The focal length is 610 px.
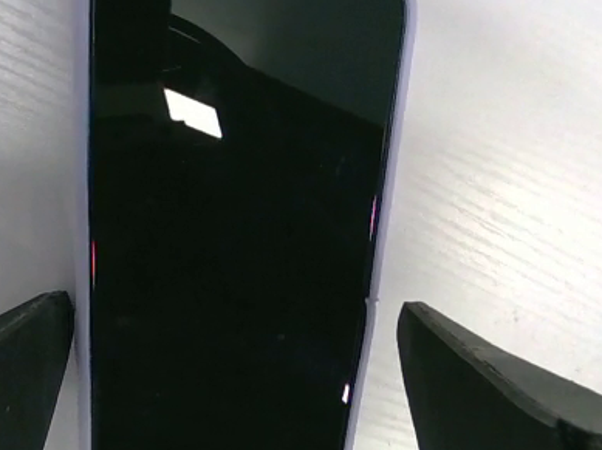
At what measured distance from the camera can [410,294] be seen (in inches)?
7.03

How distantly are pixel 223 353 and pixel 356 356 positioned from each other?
0.038 metres

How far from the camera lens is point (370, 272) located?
0.162 meters

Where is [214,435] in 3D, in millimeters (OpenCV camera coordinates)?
(-23, 56, 160)

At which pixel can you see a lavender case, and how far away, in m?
(84, 173), 0.133 m

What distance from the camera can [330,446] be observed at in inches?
6.80

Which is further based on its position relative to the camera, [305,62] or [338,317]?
[338,317]

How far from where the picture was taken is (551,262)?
0.190 metres

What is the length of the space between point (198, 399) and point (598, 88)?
139 millimetres

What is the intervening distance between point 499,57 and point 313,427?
11.1cm

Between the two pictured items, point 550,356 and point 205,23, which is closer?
point 205,23

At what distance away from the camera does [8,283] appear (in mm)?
144

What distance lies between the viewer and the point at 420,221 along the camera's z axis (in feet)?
0.565

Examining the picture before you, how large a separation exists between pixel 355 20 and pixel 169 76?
0.145 ft

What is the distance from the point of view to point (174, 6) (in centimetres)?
12.8

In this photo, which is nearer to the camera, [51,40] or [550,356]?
[51,40]

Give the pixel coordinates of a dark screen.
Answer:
(232, 235)

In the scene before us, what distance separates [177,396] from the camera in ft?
0.504

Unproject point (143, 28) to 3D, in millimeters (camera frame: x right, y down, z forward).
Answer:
(-33, -42, 127)
